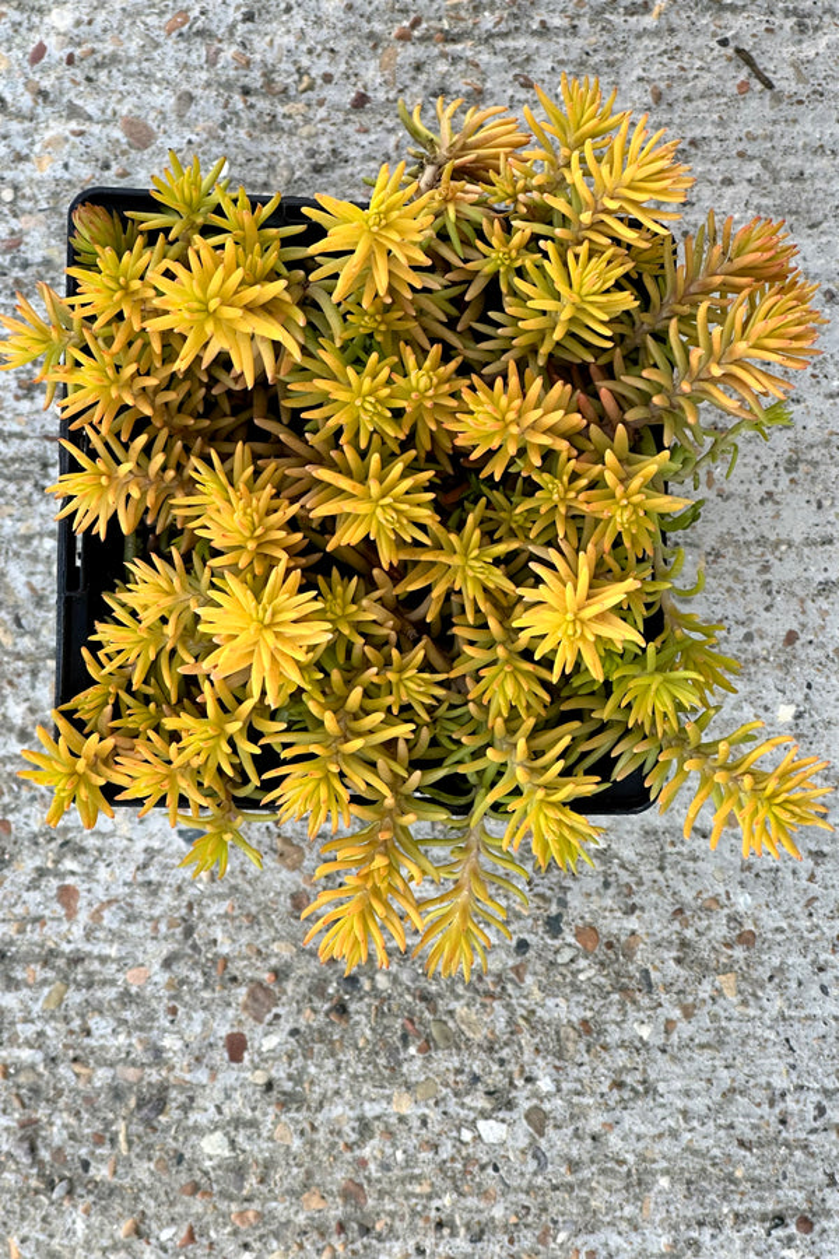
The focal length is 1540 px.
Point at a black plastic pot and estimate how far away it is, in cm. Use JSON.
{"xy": [106, 557], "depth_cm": 22.5}
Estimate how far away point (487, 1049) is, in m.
0.262
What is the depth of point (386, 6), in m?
0.265
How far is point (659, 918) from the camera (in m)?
0.266
